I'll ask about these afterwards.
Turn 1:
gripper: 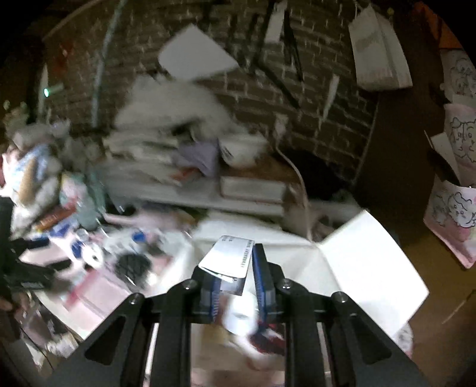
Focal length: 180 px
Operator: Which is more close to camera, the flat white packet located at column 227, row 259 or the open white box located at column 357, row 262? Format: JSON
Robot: {"value": "flat white packet"}
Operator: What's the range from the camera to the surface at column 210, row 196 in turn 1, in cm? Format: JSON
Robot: {"value_cm": 37.2}
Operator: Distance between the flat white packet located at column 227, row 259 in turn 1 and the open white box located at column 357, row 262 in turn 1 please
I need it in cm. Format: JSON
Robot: {"value_cm": 13.5}
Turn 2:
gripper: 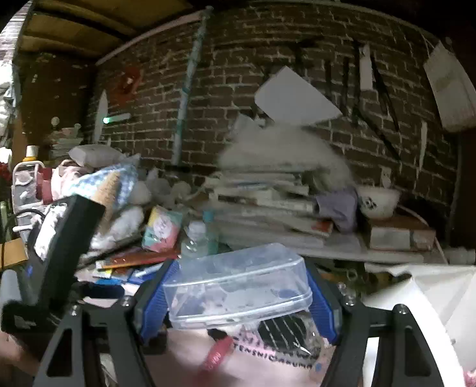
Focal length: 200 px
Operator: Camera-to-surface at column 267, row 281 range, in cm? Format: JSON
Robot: {"value_cm": 8.5}
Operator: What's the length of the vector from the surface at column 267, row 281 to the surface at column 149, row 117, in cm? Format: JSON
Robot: {"value_cm": 104.7}
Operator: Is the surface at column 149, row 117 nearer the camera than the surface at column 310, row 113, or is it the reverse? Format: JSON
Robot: {"value": "surface at column 310, row 113"}
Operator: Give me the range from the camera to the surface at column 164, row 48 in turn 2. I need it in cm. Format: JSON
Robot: {"value_cm": 84.6}
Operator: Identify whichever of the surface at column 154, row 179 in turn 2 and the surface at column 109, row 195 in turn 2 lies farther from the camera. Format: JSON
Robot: {"value": "surface at column 154, row 179 in turn 2"}
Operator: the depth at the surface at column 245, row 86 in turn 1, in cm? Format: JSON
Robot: {"value_cm": 54.9}
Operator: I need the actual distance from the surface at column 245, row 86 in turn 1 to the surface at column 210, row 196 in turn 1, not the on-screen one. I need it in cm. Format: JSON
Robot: {"value_cm": 43.7}
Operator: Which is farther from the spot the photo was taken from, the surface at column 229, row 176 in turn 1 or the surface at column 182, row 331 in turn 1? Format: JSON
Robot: {"value": "surface at column 229, row 176 in turn 1"}
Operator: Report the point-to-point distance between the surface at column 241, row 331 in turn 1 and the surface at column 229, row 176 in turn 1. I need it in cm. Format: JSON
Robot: {"value_cm": 27.5}
